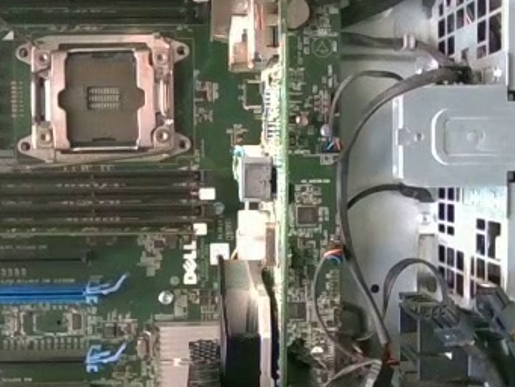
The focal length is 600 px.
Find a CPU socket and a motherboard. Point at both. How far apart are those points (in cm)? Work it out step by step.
CPU socket: pixel (101, 89), depth ≈ 35.4 cm
Motherboard: pixel (71, 159), depth ≈ 35.4 cm
Difference across the image ≈ 4.5 cm
Depth difference = 35.4 − 35.4 = 0.0 cm
Total distance = √(difference across the image² + depth difference²) = √(4.5² + 0.0²) = 4.5 cm
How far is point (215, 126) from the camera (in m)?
0.360
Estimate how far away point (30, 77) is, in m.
0.354
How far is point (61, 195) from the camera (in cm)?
35.4
